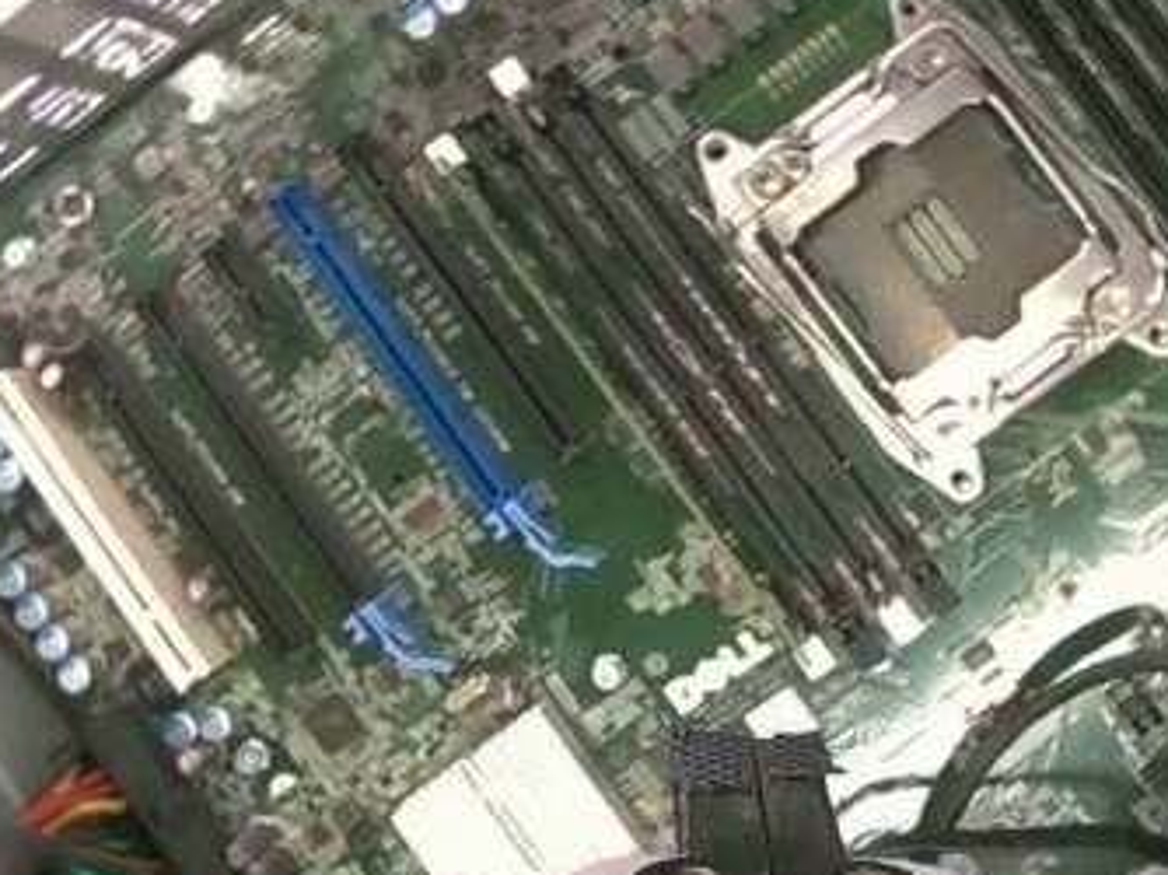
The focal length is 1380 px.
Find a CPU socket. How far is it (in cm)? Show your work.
Position in the image: (931, 229)
Edge pixels: (835, 92), (1053, 388)
Size in the image = √((1053 - 835)² + (388 - 92)²) = 368 px
True size ≈ 8.3 cm
Depth = focal length × true size / size in the image = 1380 × 8.3 / 368 = 31.1 cm
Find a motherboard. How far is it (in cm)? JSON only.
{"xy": [760, 253], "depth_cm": 31.9}
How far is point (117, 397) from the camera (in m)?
0.324
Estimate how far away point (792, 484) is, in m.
0.317
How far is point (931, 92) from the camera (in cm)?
31.0
